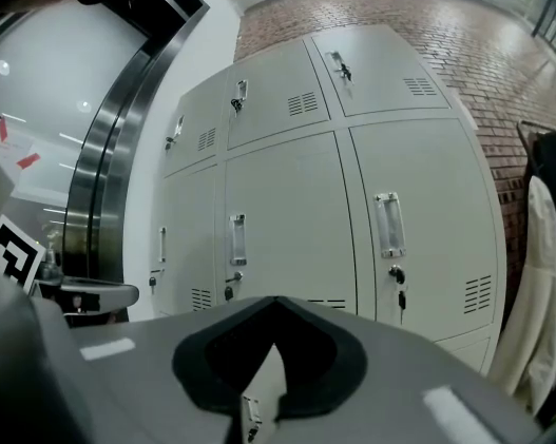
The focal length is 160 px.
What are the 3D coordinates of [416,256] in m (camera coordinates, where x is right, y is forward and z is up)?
(0.222, 0.206, -0.057)

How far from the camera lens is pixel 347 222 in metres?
0.26

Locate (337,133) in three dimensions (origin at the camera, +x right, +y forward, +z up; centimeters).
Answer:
(11.6, 27.9, 17.5)

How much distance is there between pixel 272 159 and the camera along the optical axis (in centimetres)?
32.3

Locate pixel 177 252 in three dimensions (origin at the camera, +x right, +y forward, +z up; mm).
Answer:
(-275, 394, -85)

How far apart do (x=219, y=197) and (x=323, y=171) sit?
9.38 inches

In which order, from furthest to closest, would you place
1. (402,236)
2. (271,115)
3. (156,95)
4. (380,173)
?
(156,95) > (271,115) > (380,173) > (402,236)

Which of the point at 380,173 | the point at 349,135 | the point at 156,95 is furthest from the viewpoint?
the point at 156,95

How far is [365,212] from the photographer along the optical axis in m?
0.24

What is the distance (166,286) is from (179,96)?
82.4 centimetres

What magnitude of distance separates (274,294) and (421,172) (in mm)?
346

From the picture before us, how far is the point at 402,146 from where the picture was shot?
230mm

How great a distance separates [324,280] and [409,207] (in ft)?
0.62

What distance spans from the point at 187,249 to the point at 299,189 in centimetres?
31.9

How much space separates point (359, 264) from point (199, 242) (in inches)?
13.72

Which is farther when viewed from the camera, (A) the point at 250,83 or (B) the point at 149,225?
(B) the point at 149,225

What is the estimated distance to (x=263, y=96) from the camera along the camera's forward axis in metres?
0.36

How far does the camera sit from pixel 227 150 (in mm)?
377

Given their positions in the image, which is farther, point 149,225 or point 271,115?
point 149,225

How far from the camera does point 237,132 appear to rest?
37.3cm

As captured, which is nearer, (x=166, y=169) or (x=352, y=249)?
(x=352, y=249)

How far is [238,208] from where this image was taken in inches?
13.31

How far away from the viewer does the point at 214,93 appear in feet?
1.46
